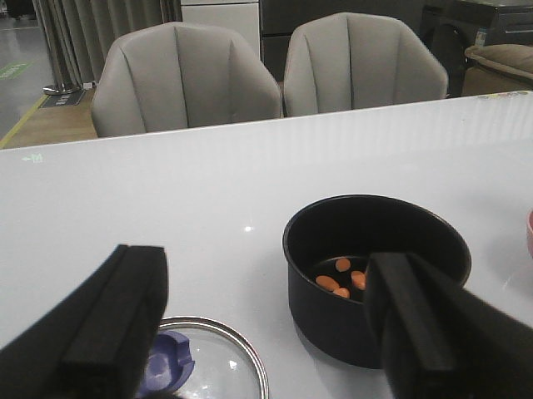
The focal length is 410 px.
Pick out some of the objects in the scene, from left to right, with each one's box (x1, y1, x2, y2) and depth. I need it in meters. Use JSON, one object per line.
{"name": "beige upholstered chair", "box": [92, 22, 281, 137], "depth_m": 1.120}
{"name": "glass pot lid", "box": [136, 317, 268, 399], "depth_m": 0.323}
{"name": "black pot", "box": [283, 195, 471, 368], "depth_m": 0.475}
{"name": "beige upholstered chair", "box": [284, 12, 447, 116], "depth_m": 1.223}
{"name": "brown cushion", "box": [465, 44, 533, 81], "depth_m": 1.684}

